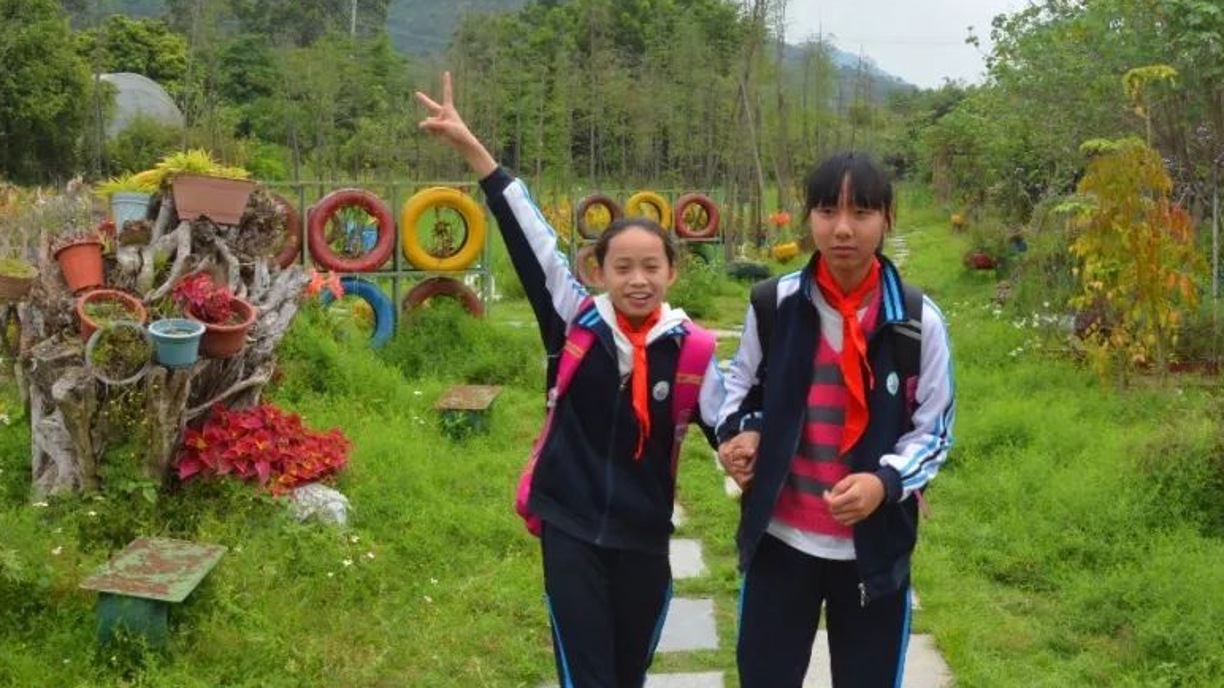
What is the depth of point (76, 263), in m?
4.391
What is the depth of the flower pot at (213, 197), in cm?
519.1
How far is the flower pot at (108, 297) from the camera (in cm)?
422.3
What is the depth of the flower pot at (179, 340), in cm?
409.0
